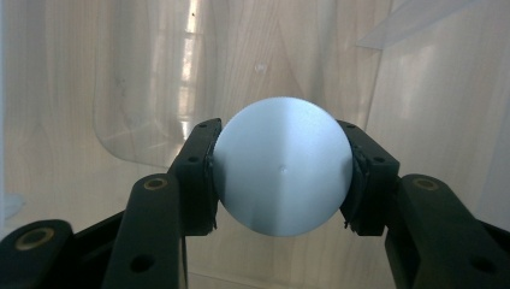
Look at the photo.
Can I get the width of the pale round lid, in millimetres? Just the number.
46
